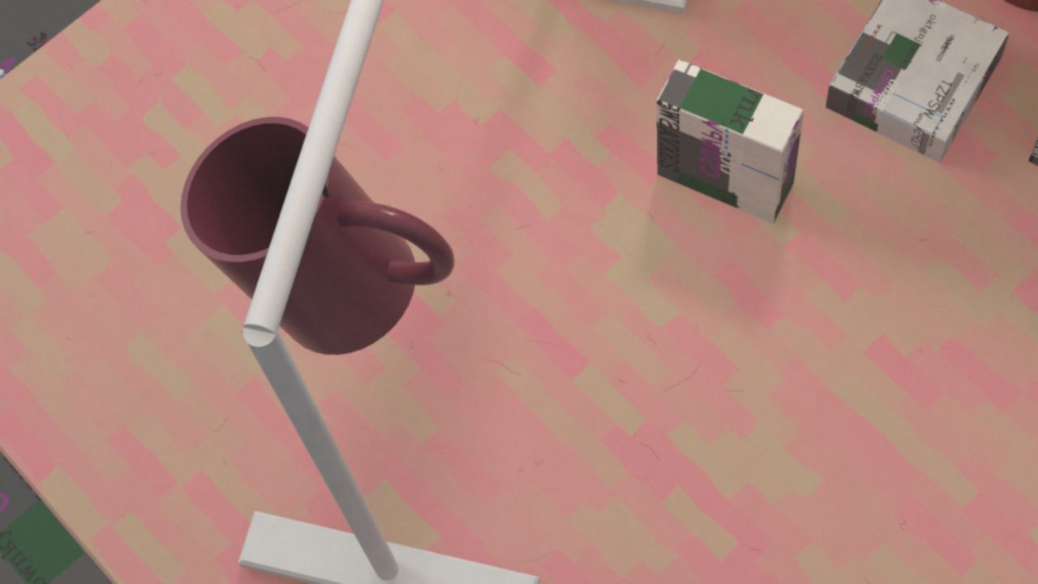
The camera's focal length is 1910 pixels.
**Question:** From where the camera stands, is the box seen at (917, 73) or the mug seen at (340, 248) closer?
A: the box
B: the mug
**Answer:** B

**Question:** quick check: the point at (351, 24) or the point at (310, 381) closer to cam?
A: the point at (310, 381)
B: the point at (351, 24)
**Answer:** B

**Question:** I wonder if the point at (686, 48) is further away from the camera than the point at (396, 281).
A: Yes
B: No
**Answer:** A

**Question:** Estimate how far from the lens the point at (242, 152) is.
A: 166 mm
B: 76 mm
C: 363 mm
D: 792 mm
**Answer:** D

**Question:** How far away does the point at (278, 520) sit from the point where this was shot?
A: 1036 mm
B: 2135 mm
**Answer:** A

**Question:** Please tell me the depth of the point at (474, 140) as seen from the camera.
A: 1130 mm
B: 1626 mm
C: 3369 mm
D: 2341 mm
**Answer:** A

